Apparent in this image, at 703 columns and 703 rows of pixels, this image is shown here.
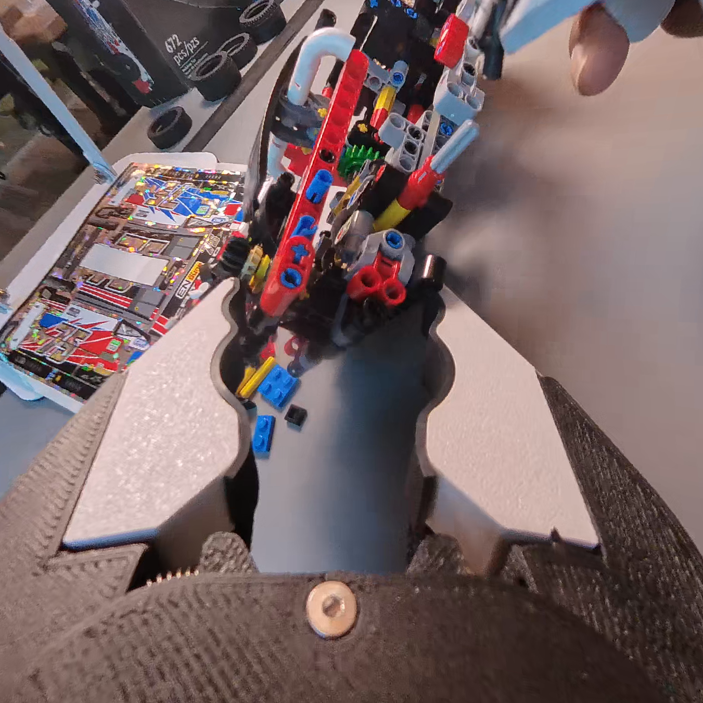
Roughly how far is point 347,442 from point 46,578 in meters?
0.127

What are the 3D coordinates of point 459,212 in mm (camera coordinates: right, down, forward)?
(53, -71, 208)

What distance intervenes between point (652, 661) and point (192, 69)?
0.521 m

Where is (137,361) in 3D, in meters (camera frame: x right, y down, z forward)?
(-0.049, 0.002, 0.093)

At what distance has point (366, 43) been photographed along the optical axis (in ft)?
0.497

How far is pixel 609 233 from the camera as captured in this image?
0.570ft

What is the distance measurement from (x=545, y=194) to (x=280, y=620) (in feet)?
0.664

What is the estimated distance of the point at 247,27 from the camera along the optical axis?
1.267 feet

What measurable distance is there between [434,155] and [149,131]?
35.7 centimetres

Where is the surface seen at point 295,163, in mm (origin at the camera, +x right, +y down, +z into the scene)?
(-22, -74, 156)

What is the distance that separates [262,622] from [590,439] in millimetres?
64

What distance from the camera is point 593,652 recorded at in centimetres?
5.1

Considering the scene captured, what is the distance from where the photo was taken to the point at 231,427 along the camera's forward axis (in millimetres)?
79

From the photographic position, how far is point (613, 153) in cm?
18.9

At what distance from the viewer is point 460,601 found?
0.054 metres

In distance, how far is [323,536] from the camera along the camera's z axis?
0.165m

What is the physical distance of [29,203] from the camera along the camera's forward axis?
2.333m
